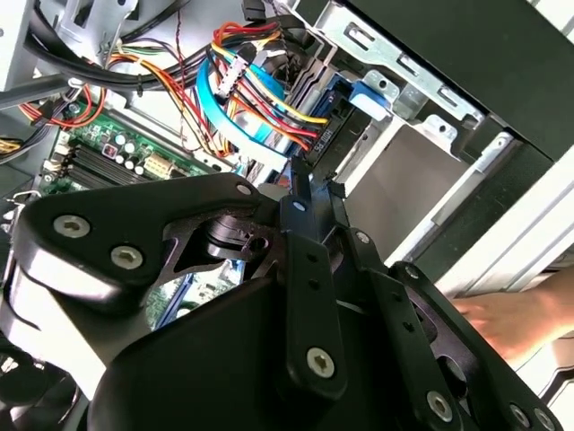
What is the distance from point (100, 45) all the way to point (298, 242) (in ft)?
0.75

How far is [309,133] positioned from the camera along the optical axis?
0.568 feet

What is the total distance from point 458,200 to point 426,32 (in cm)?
8.0

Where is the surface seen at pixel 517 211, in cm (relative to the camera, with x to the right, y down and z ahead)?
(24.6, -0.2, 37.4)

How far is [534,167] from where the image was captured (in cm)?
16.2

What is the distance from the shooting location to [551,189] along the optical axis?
363 millimetres

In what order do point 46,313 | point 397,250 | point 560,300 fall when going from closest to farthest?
1. point 46,313
2. point 397,250
3. point 560,300

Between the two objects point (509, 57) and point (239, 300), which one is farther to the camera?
point (509, 57)

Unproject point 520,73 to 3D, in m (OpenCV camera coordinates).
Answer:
(0.096, -0.058, 0.144)

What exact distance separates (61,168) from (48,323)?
0.29 meters

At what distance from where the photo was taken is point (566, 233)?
38.8cm

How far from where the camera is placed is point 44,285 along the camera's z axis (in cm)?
6.5

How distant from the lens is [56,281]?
0.211 feet

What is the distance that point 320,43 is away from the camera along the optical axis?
0.25m

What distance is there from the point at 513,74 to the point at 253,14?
0.16 m

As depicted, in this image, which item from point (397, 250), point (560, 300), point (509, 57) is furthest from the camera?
point (560, 300)

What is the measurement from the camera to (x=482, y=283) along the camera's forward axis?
16.34 inches

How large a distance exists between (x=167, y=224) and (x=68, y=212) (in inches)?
0.78

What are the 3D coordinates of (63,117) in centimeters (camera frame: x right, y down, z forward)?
(-19.0, -8.2, 29.9)

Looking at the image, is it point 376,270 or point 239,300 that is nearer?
point 239,300

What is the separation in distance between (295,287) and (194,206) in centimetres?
3.4

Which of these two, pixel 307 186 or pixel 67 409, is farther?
pixel 67 409

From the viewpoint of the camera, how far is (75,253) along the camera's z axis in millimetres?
63
